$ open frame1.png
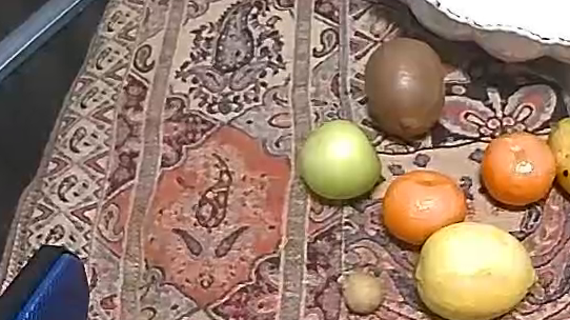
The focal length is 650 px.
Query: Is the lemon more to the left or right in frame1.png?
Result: right
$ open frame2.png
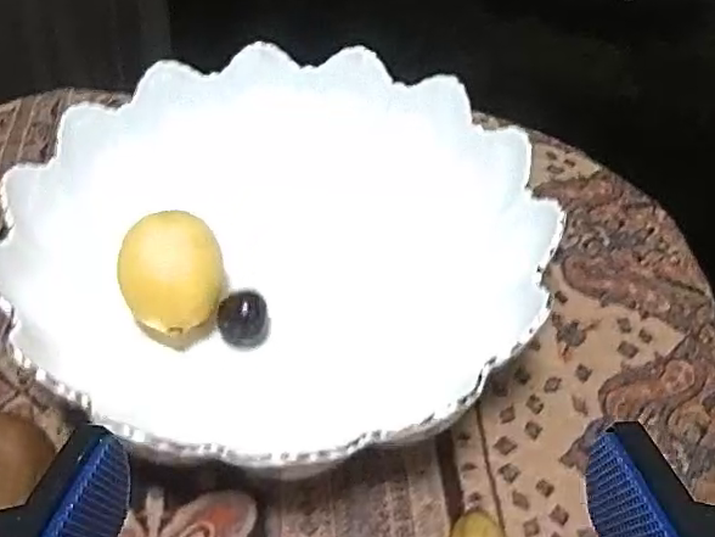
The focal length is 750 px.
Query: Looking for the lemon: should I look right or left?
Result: left
